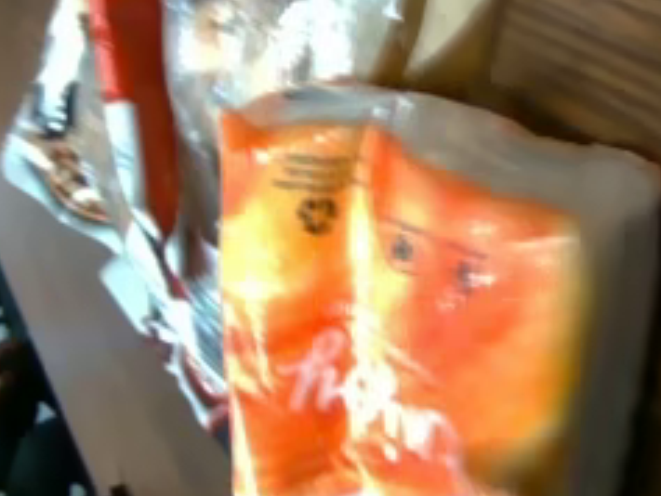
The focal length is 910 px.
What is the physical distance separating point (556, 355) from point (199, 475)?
239mm

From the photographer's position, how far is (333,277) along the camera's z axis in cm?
10.6

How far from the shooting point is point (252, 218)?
10.7 centimetres

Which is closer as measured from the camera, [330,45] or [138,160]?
[330,45]

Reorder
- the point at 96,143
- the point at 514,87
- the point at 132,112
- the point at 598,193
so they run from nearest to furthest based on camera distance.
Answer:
the point at 598,193 → the point at 514,87 → the point at 132,112 → the point at 96,143

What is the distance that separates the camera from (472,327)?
3.70 inches

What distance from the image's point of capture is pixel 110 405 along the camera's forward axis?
1.386 feet

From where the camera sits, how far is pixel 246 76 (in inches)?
5.35

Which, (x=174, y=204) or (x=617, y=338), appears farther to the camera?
(x=174, y=204)

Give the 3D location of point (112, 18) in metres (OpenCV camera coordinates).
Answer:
(-0.035, -0.038, 0.150)

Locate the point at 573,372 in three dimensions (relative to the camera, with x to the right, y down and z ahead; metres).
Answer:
(0.025, 0.013, 0.091)

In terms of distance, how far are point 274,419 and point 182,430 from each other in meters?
0.21

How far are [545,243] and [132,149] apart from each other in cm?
8.5

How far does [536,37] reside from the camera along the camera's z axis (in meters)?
0.11

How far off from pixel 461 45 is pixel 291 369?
4.8 cm

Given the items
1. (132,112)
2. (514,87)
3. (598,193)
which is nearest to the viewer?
(598,193)

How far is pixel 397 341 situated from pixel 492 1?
0.05 meters

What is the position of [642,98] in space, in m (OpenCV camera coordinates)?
(0.035, -0.017, 0.099)

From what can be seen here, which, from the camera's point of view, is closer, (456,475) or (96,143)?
(456,475)

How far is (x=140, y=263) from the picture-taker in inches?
7.61

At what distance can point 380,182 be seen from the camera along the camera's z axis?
98 millimetres

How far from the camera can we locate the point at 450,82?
122 mm

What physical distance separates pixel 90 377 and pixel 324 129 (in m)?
0.38
